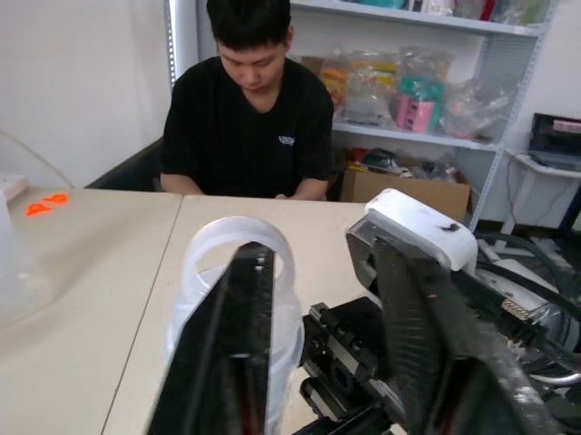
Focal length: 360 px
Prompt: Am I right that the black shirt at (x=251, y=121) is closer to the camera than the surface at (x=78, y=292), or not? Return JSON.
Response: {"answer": false}

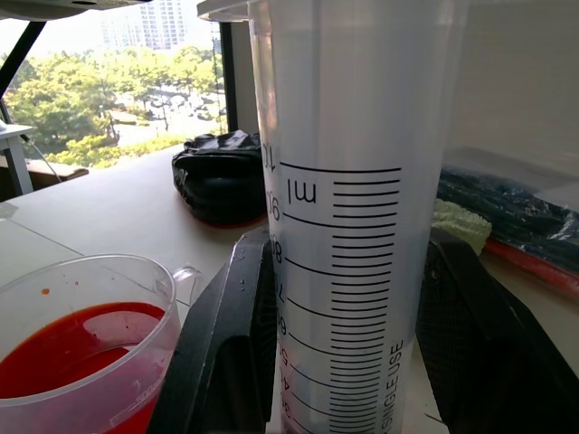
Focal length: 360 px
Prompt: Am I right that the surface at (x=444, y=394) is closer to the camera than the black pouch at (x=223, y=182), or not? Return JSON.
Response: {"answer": true}

